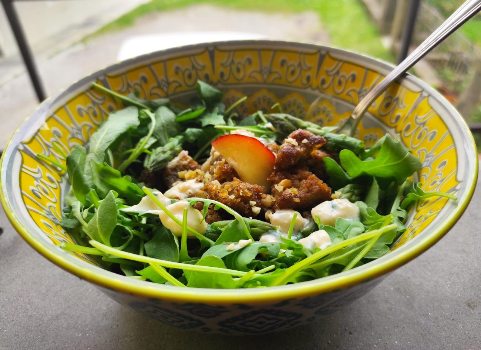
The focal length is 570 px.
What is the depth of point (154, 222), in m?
0.232
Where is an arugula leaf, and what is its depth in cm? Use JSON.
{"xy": [383, 163], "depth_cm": 23.7}
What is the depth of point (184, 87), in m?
0.300
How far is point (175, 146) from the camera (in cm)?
27.0
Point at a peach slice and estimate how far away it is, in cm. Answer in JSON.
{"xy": [247, 158], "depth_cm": 25.2}
